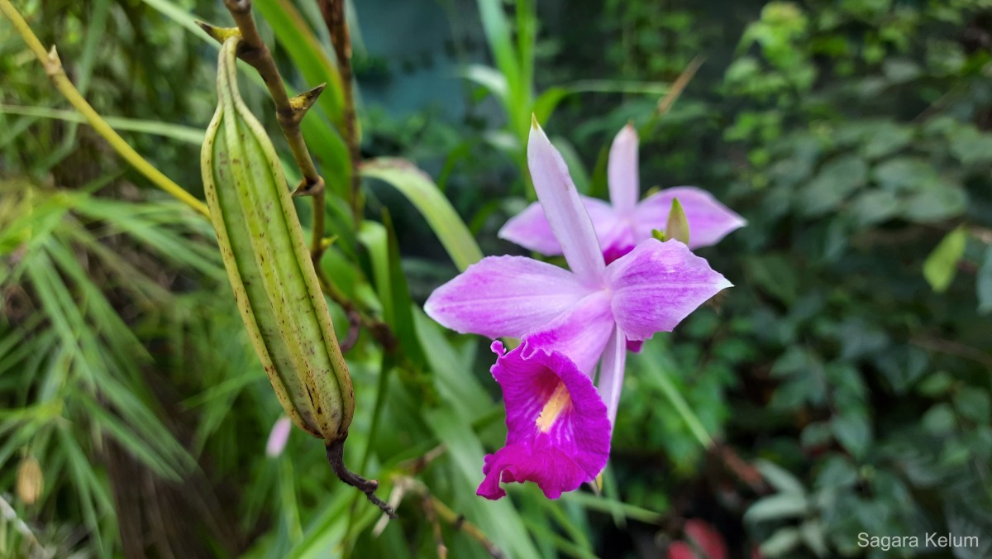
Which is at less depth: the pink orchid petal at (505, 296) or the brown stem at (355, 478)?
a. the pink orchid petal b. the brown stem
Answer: b.
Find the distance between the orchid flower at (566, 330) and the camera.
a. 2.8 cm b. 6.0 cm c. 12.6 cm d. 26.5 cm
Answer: c.
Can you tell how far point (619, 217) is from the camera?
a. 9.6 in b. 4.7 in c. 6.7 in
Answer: c.
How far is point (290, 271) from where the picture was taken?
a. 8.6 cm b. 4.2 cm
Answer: a.
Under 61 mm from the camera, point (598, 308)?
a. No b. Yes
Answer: a.
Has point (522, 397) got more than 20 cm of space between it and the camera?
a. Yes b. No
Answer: b.
